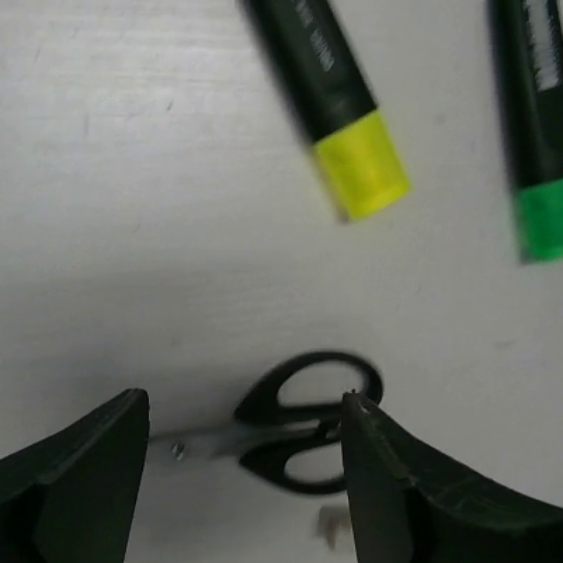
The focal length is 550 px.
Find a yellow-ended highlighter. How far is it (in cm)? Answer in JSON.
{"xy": [336, 106], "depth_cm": 18.8}
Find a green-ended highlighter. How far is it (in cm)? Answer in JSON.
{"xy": [539, 98], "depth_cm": 20.6}
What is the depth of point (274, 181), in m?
0.205
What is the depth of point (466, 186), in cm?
22.3
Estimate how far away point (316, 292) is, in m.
0.220
